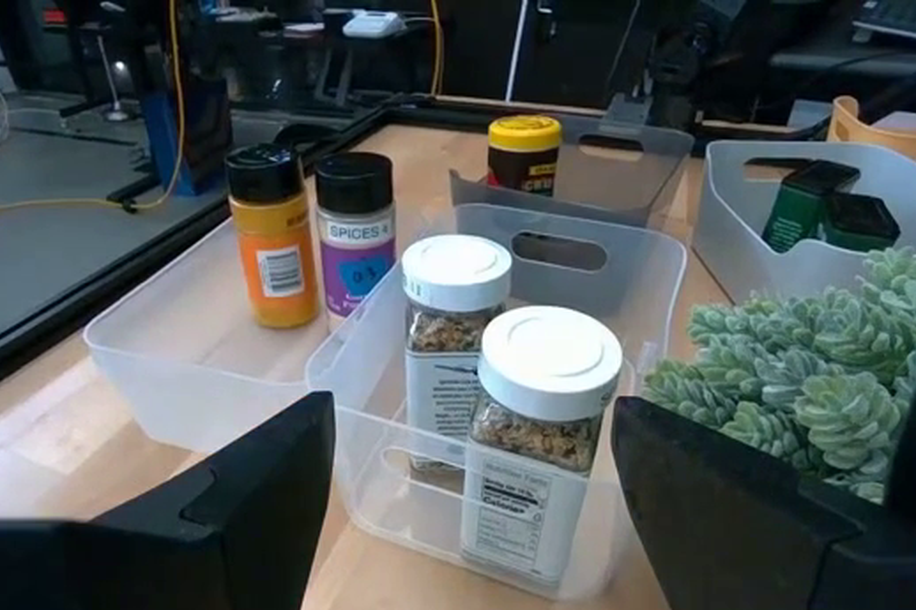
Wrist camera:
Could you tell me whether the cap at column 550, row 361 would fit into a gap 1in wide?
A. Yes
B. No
B
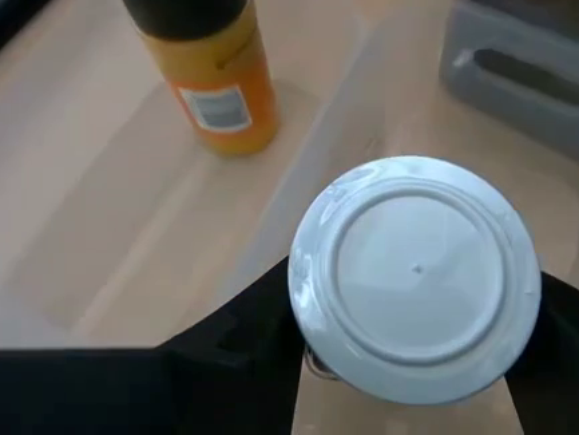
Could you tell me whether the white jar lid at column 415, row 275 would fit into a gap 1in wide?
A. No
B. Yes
A
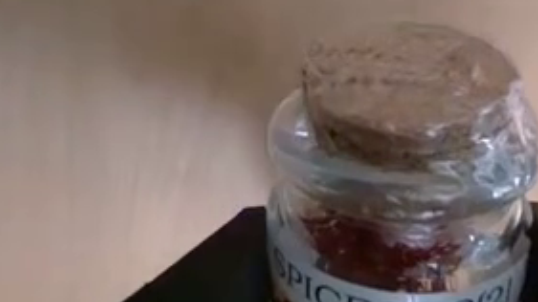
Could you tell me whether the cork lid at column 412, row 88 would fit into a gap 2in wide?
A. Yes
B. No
A
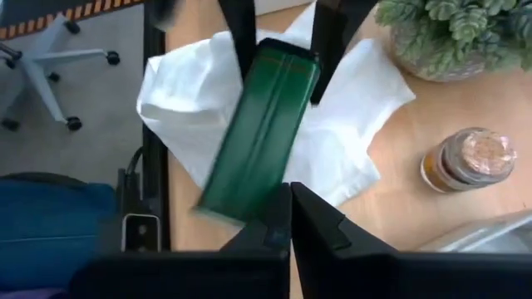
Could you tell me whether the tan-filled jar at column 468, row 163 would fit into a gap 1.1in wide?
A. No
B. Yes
A
